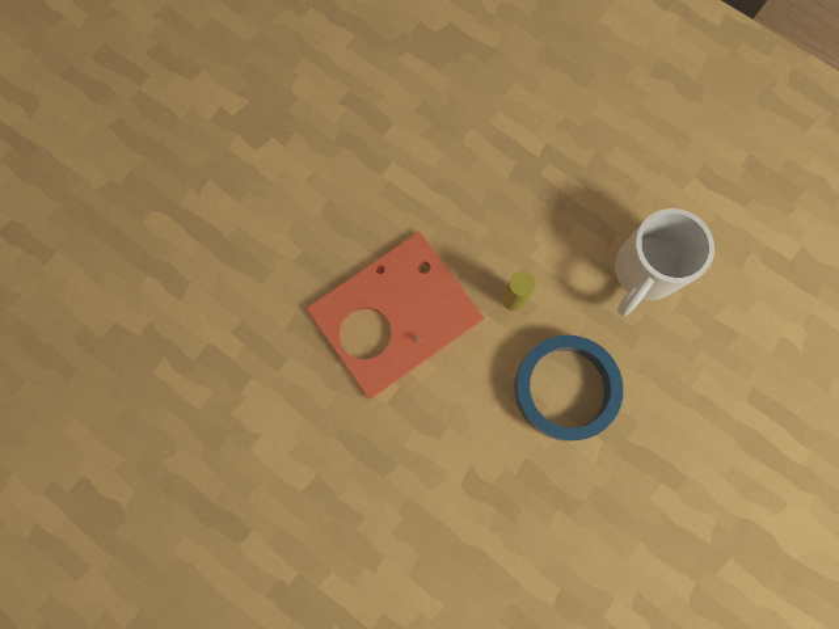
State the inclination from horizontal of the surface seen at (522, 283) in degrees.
0°
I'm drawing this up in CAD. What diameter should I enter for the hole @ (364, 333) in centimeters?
5 cm
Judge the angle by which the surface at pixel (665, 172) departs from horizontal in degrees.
0°
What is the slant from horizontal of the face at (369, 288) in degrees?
0°
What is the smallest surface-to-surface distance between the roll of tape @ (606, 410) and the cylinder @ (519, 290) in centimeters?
4 cm
